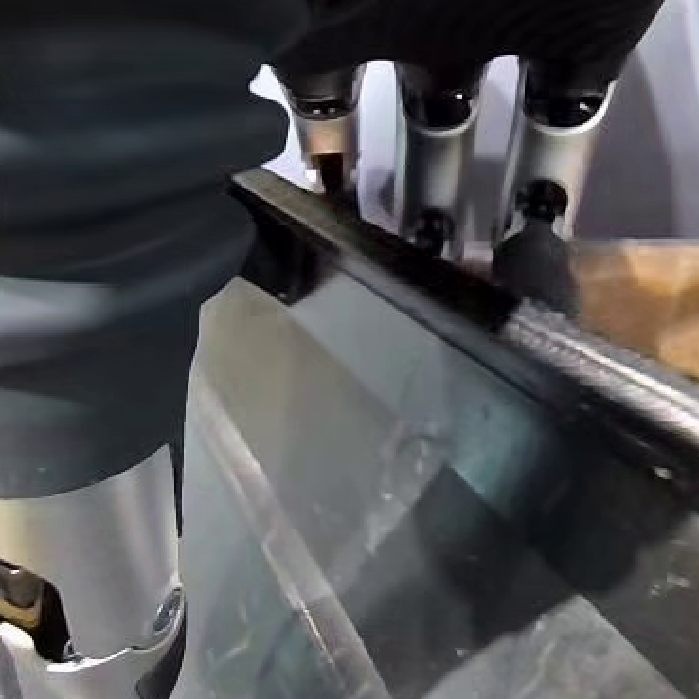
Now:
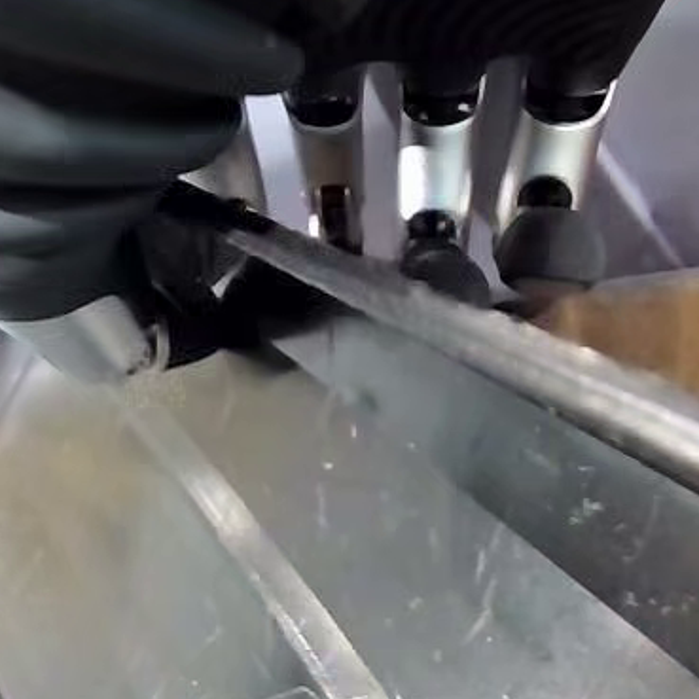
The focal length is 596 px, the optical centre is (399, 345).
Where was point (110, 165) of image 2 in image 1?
on the gripper
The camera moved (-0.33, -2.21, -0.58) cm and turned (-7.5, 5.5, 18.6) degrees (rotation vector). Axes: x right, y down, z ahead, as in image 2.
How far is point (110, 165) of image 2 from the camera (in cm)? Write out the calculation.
Same point in image 1: it moves with the camera, so can't triangulate
Depth by eye ≈ 6.2 cm
